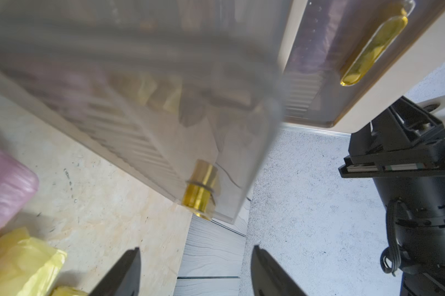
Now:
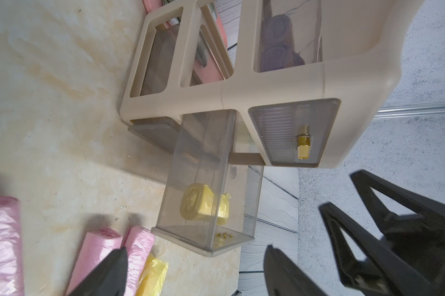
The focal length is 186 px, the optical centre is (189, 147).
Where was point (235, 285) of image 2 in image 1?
[170, 293]
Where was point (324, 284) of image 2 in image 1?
hidden
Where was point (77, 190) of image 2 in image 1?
out of view
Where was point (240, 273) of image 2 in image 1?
[178, 279]
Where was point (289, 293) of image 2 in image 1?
on the gripper
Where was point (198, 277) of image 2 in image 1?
hidden
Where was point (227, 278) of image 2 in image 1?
[163, 284]
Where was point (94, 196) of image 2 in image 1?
out of view
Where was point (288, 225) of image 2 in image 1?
[238, 227]
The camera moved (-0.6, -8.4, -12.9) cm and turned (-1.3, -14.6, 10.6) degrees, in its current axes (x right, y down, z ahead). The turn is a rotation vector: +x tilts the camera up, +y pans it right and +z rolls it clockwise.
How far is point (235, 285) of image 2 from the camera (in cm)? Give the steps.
Same point in image 1: (170, 293)
Lens distortion: small, but non-square pixels can throw off triangulation
Depth by eye ≈ 72.4 cm
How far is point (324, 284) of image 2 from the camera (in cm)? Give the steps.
Same point in image 1: hidden, so can't triangulate
Depth by eye ≈ 65.4 cm
